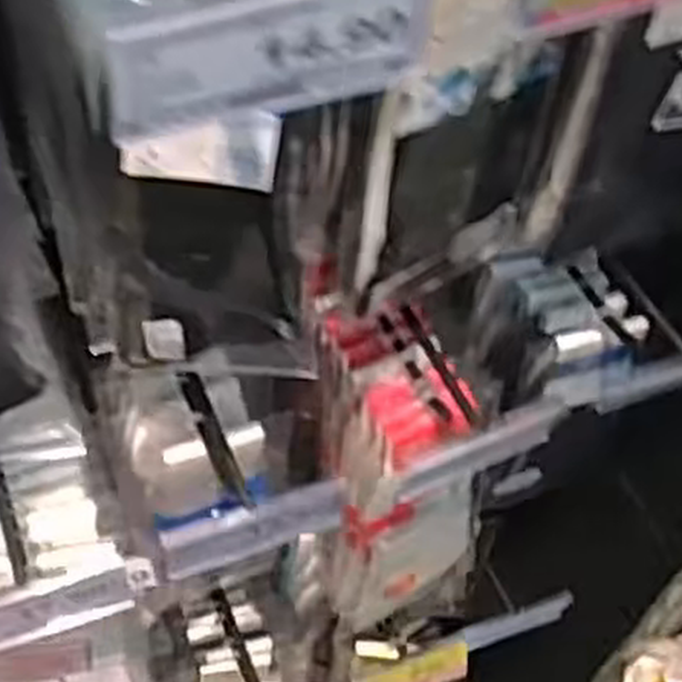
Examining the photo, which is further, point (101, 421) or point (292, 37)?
point (101, 421)

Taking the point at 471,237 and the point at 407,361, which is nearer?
the point at 471,237

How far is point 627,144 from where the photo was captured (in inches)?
22.52

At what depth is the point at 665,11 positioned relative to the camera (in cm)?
50.7

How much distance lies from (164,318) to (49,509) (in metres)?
0.153

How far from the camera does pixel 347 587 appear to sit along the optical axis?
0.778 meters

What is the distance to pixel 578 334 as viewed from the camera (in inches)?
27.77

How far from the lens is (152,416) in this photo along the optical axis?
0.660 meters

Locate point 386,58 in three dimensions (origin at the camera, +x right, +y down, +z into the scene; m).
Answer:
(0.014, -0.087, 0.339)

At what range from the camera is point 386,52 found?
0.336 m

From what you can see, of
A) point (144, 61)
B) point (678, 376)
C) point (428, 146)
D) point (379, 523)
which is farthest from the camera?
point (379, 523)

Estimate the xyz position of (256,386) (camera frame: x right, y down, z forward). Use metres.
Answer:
(-0.056, 0.030, 0.707)

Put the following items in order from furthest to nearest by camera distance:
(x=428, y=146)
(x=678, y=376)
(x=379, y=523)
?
(x=379, y=523) > (x=678, y=376) > (x=428, y=146)

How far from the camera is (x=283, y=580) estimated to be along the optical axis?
3.249ft

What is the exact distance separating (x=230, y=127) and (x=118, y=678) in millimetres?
421

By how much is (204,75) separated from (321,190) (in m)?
0.262

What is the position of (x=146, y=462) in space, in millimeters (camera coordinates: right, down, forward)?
(-122, 76, 667)

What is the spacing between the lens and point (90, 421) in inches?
25.82

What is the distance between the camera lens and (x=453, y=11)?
0.435 meters

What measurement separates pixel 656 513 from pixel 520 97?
0.423 metres

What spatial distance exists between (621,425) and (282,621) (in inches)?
13.89

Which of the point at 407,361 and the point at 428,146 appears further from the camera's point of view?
the point at 407,361

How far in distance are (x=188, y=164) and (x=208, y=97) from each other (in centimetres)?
12.7
